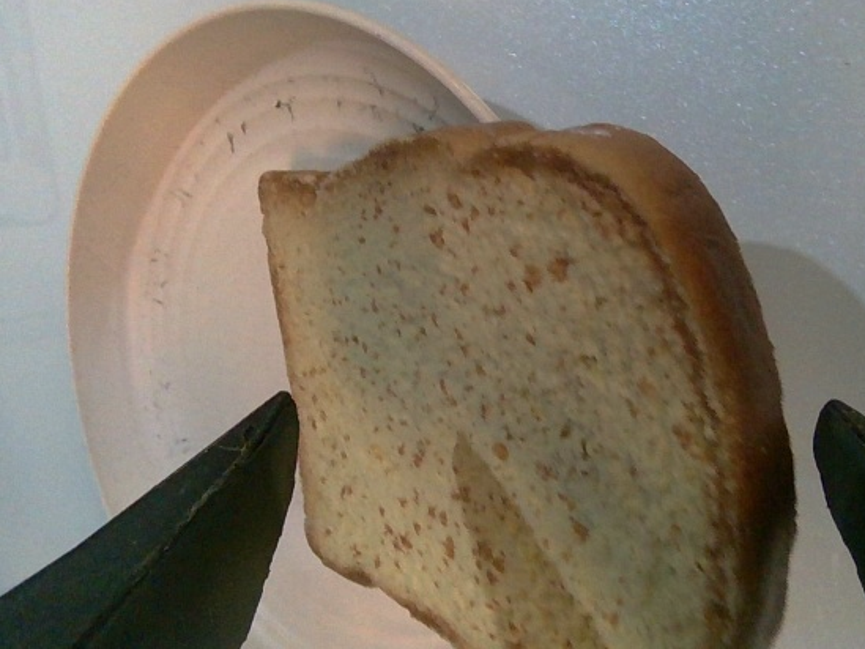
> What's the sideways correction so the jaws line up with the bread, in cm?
left 0.2 cm
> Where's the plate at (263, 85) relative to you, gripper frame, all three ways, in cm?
left 8.2 cm, then up 2.5 cm, then forward 12.0 cm
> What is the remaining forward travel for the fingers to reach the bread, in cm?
0.5 cm
